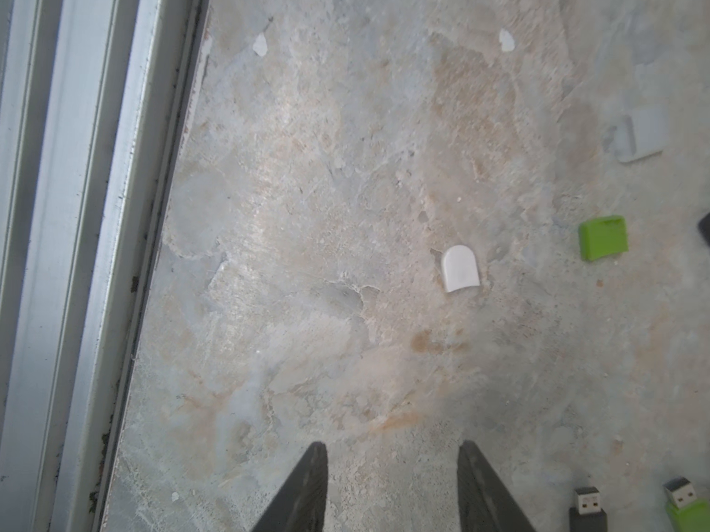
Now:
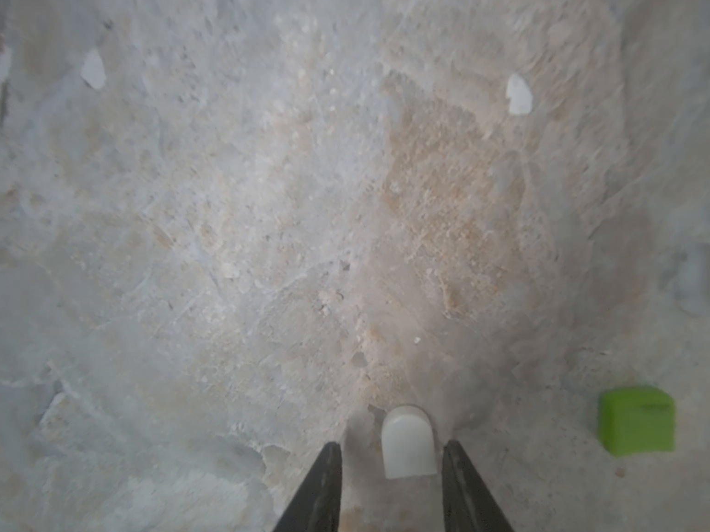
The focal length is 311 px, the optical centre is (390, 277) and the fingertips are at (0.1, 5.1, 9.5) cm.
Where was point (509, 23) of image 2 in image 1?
[497, 1]
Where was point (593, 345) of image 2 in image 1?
[569, 192]
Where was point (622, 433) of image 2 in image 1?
[594, 242]
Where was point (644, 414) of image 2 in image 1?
[605, 228]
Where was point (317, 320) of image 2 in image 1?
[395, 191]
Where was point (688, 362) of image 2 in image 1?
[630, 199]
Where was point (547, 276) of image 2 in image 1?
[535, 149]
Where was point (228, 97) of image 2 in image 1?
[339, 55]
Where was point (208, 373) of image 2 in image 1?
[324, 236]
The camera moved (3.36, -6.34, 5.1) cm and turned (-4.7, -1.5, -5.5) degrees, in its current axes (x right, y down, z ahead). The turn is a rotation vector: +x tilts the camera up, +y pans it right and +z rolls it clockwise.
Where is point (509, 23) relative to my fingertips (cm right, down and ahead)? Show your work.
Match in image 1: (497, 1)
Lens distortion: small, but non-square pixels can throw off triangulation
Depth ≈ 8.1 cm
Right of the camera ≈ 3.1 cm
Down from the camera ≈ -6.2 cm
From the fingertips = (right, down, depth) − fingertips = (3.1, -6.2, 8.1) − (0.1, 5.1, 9.5) = (3.0, -11.3, -1.4) cm
Would the fingertips close on that exact spot? no
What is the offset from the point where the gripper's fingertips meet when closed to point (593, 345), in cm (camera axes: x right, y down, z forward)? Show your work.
Match in image 1: (569, 192)
Lens distortion: small, but non-square pixels can throw off triangulation
Depth ≈ 9.9 cm
Right of the camera ≈ 6.5 cm
Down from the camera ≈ 2.0 cm
From the fingertips = (right, down, depth) − fingertips = (6.5, 2.0, 9.9) − (0.1, 5.1, 9.5) = (6.4, -3.1, 0.4) cm
Would the fingertips close on that exact spot? no
